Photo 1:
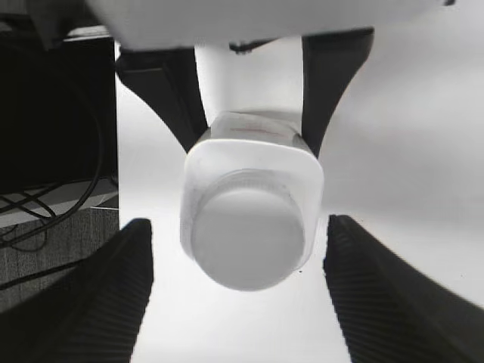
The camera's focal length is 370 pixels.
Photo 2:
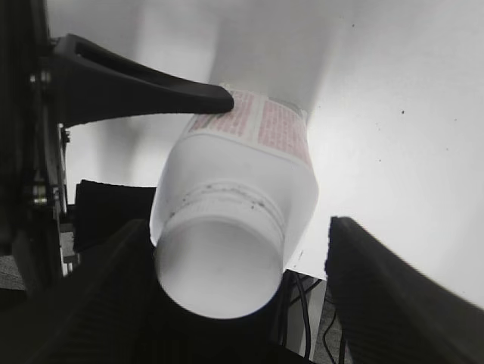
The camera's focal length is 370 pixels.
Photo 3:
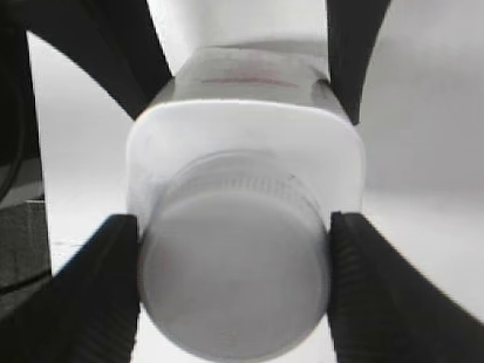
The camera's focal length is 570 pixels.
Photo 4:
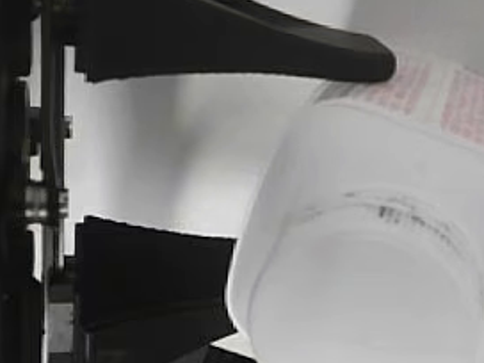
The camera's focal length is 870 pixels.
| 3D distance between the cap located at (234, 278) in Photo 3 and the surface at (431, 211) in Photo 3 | 13.7 cm |
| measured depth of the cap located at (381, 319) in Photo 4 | 13.8 cm |
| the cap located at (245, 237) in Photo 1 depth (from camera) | 12.3 cm |
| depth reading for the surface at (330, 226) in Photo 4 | 14.1 cm |
